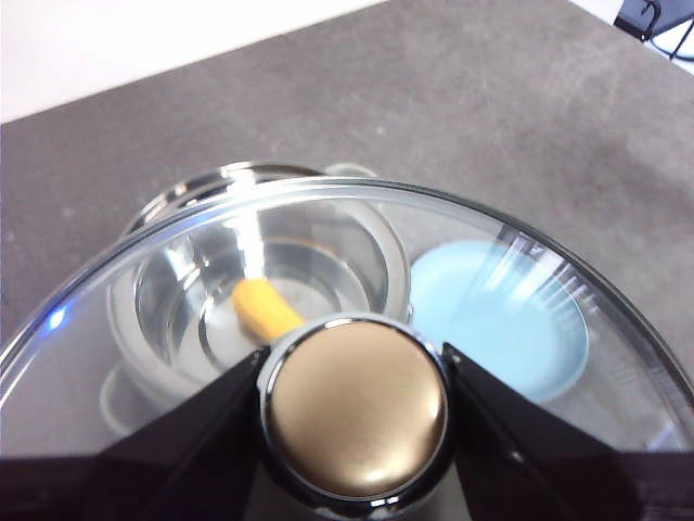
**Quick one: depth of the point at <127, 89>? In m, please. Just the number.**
0.722

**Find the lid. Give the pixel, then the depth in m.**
<510, 255>, 0.174 m

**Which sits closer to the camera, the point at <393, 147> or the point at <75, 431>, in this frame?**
point at <75, 431>

